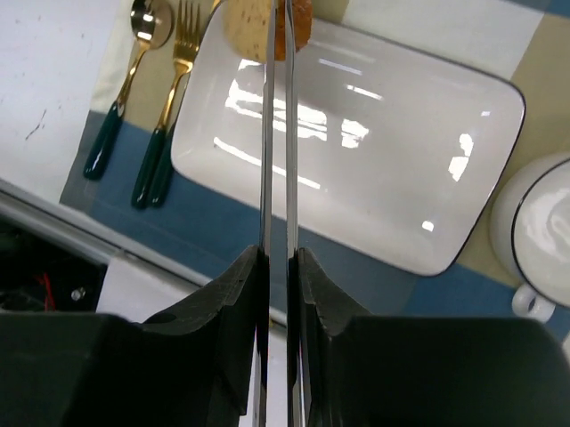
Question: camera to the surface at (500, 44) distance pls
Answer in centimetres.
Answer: Approximately 26 centimetres.

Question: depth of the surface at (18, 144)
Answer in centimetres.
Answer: Approximately 36 centimetres.

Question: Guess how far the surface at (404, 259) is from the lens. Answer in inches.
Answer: Approximately 11 inches.

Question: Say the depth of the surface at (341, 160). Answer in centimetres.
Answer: Approximately 29 centimetres.

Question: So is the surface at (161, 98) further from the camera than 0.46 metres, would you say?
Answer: No.

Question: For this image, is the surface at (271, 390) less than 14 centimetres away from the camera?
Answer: Yes.

